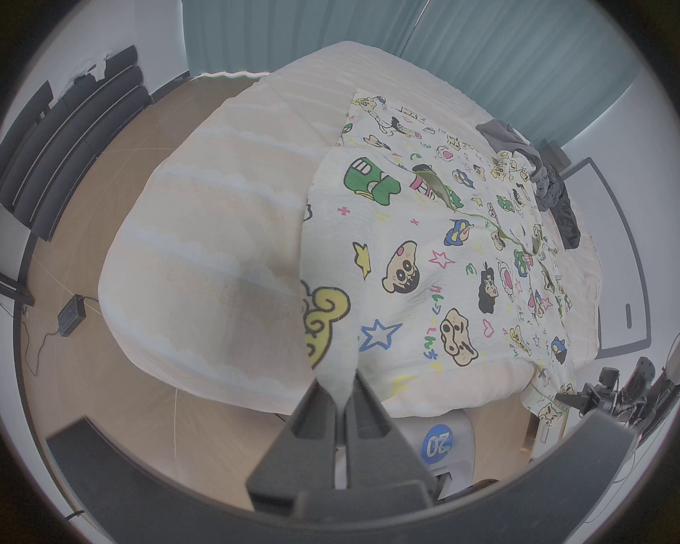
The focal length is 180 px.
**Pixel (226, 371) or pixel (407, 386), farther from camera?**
pixel (407, 386)

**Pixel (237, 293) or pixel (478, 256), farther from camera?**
pixel (478, 256)

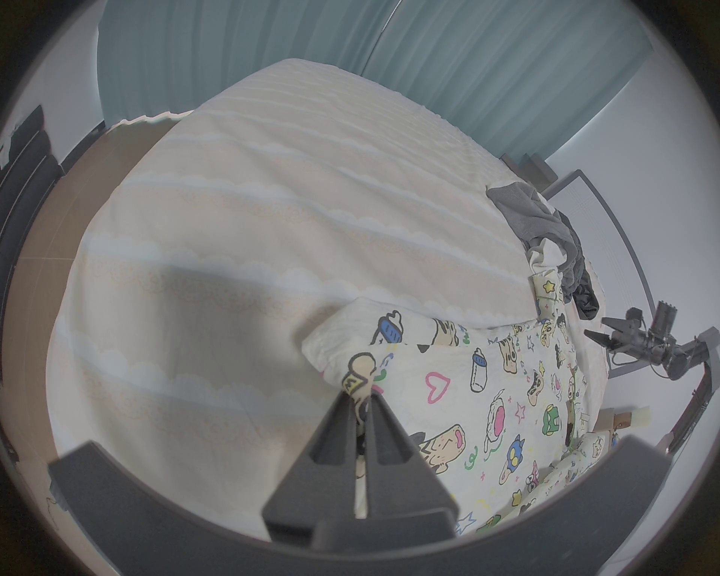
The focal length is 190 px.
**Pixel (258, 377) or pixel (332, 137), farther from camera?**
pixel (332, 137)

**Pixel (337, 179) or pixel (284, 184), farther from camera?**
pixel (337, 179)

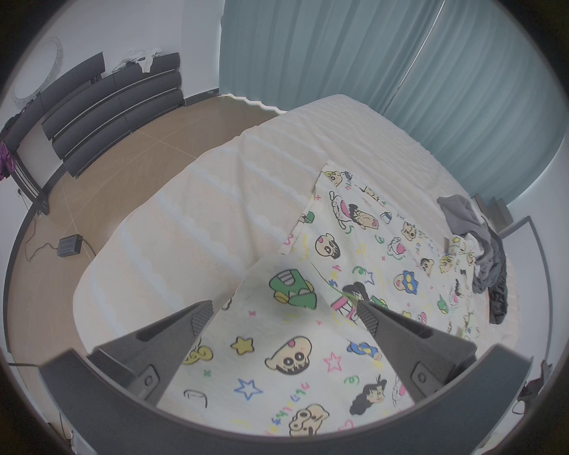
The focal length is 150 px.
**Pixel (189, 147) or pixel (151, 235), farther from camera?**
pixel (189, 147)

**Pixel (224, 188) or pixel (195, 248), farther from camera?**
pixel (224, 188)

